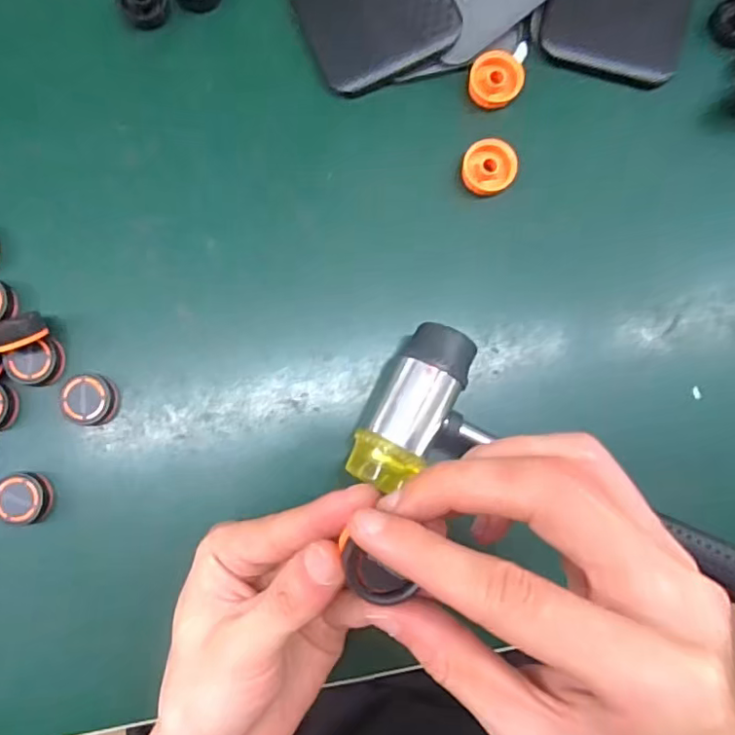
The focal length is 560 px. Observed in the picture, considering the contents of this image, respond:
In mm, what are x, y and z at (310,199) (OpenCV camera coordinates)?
(-31, -85, 294)

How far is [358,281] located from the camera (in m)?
0.29

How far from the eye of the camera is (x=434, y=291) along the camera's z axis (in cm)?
29.7

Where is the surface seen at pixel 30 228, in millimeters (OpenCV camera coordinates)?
(-172, -70, 271)

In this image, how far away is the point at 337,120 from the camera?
0.30m

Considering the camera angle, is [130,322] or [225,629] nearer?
[225,629]

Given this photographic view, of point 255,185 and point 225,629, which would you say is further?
point 255,185

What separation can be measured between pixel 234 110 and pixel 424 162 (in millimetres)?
101

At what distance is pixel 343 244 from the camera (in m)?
0.29

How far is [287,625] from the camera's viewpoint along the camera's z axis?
0.612 feet

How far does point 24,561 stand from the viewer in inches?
9.89

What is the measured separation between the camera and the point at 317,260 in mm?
290

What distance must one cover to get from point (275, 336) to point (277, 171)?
85 mm

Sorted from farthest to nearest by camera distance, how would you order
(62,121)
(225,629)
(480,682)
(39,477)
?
(62,121) → (39,477) → (225,629) → (480,682)

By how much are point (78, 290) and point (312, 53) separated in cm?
17.0

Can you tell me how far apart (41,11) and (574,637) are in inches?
14.18

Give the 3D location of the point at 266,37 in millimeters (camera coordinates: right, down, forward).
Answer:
(-54, -168, 297)

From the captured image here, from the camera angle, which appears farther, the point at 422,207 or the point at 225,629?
the point at 422,207

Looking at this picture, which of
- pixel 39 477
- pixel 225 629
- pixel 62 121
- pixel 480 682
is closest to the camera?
pixel 480 682

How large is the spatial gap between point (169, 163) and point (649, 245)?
0.25 meters

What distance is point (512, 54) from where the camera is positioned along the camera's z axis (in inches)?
12.23

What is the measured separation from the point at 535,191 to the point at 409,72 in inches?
3.50

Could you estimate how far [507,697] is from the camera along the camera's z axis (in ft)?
0.54
